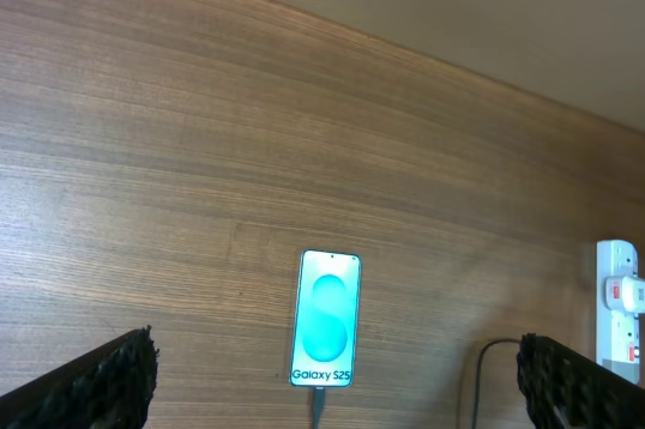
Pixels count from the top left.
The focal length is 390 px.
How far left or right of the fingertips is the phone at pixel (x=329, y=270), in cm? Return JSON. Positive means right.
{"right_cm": -1.8}
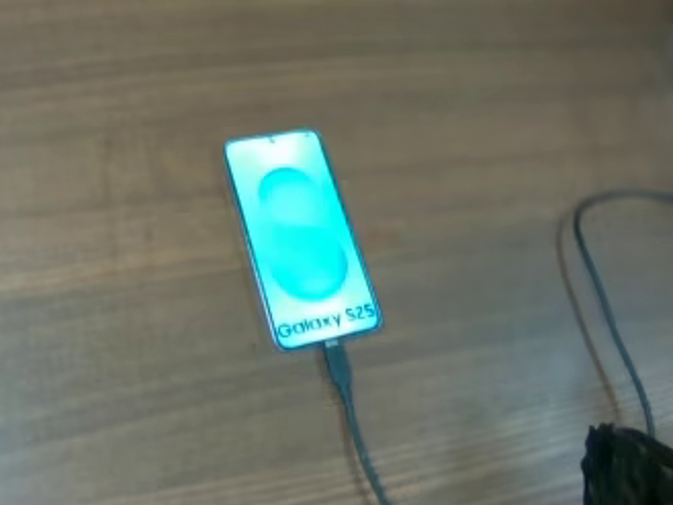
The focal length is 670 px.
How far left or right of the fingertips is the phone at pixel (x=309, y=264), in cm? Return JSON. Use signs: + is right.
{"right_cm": 1.3}
